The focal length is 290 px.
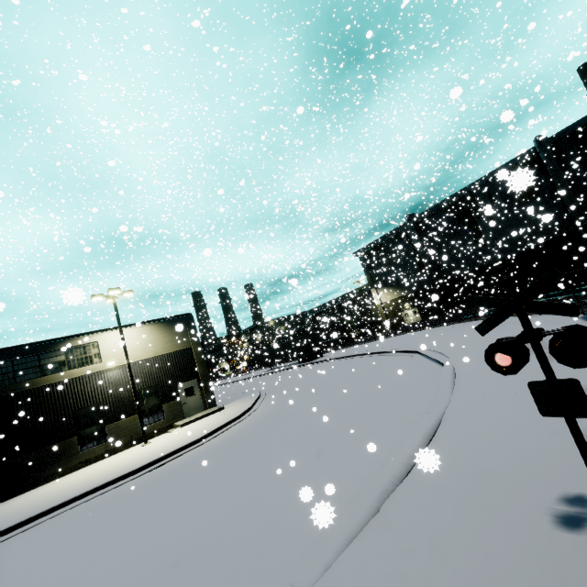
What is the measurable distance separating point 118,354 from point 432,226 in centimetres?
4029

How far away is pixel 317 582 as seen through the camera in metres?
3.56

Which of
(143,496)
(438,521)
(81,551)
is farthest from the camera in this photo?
(143,496)

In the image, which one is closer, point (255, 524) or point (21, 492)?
point (255, 524)

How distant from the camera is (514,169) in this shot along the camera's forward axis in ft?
119

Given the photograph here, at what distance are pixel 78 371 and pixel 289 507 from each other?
742 inches

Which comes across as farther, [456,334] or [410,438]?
[456,334]

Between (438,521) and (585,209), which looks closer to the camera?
(438,521)

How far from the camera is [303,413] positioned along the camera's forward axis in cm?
1366

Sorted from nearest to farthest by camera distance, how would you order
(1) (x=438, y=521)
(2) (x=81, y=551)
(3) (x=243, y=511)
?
(1) (x=438, y=521) < (3) (x=243, y=511) < (2) (x=81, y=551)

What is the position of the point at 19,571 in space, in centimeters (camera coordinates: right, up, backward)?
(-648, -658, -694)

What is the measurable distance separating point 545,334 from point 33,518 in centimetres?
1554

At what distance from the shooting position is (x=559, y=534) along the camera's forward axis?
3.20 meters

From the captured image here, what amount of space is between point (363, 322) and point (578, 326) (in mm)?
57840

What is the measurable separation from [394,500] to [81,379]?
20.9 m

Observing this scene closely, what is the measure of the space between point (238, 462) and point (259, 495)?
10.1 feet

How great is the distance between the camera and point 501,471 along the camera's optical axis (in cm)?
454

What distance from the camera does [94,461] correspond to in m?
17.9

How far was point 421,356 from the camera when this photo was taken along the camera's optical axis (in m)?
17.7

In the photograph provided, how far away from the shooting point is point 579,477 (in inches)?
155

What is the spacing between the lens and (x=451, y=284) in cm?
4378

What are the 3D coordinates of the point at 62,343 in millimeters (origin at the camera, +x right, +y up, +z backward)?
(-14835, -3215, -18875)

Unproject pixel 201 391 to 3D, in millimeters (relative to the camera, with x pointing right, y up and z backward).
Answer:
(-7145, -7571, -22750)
